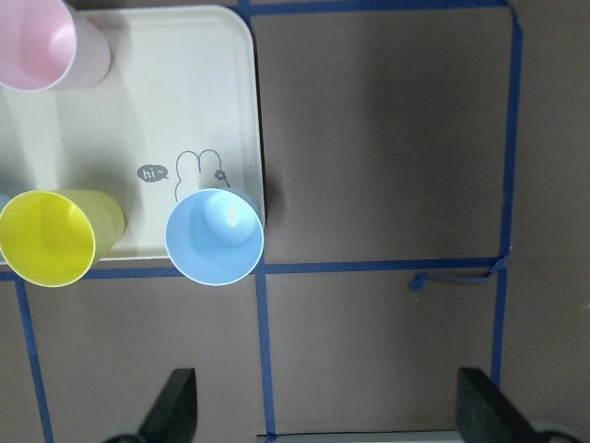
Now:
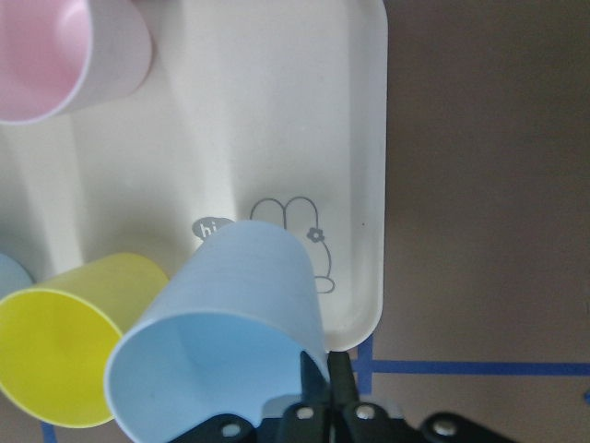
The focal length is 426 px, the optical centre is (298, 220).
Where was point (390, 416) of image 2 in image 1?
on the gripper
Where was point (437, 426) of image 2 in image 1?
on the gripper
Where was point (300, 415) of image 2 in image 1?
on the gripper
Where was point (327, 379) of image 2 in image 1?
on the gripper
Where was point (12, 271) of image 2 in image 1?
out of view
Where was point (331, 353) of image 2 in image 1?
on the gripper
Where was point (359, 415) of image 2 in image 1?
on the gripper
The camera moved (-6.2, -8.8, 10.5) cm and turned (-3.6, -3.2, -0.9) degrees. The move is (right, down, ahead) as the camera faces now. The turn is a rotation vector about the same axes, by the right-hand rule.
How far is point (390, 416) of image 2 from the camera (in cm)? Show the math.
In image 1: it moves with the camera, so can't triangulate
Depth: about 11.5 cm
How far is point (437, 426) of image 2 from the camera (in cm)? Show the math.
In image 1: it moves with the camera, so can't triangulate
Depth: about 10.6 cm
